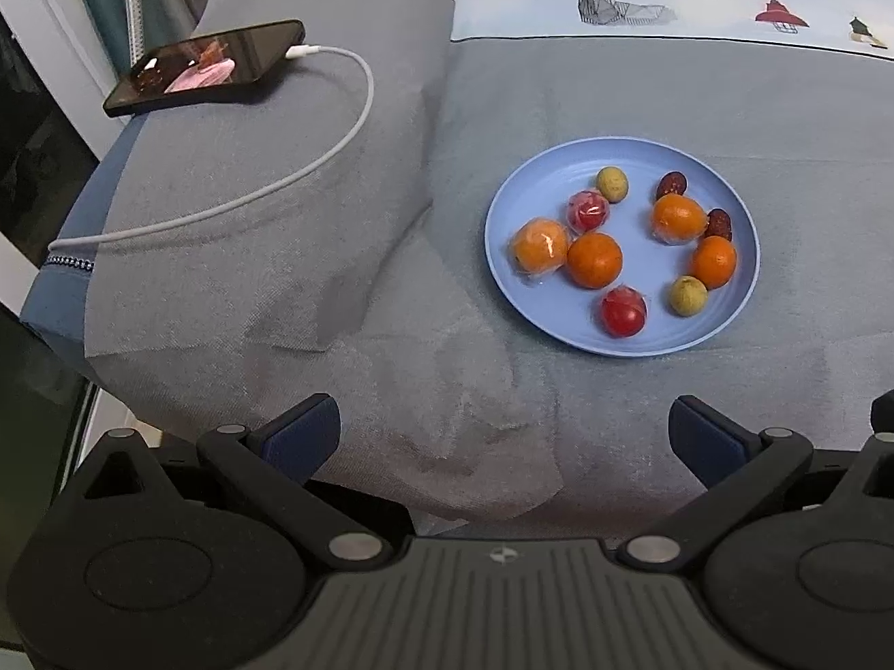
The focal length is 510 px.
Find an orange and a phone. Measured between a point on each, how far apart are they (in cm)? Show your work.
Orange: pixel (596, 253), depth ≈ 33.5 cm
Phone: pixel (229, 65), depth ≈ 27.4 cm
Offset across the image ≈ 27.0 cm
Depth offset = 33.5 - 27.4 = 6.1 cm
Total distance = sqrt(offset across the image^2 + depth offset^2) = sqrt(27.0^2 + 6.1^2) = 27.7 cm
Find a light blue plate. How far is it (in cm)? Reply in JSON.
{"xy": [540, 188], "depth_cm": 39.6}
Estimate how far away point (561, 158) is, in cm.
40.3
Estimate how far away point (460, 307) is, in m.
0.333
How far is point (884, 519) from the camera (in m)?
0.055
